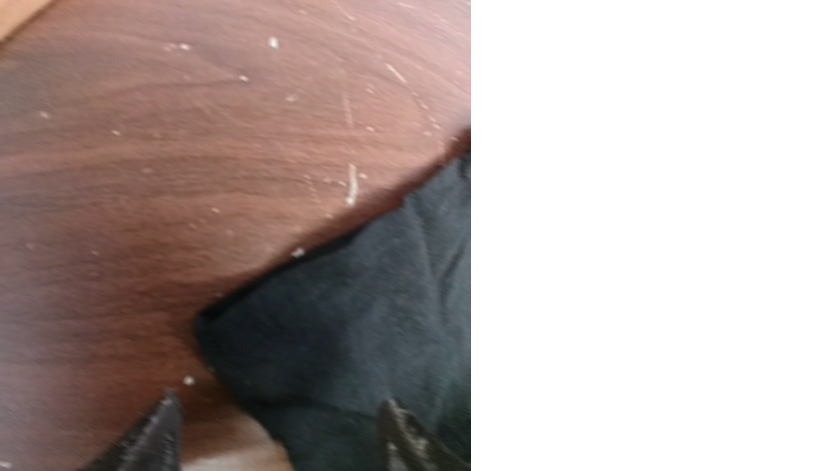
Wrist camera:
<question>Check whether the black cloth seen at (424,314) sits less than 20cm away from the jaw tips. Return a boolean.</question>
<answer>True</answer>
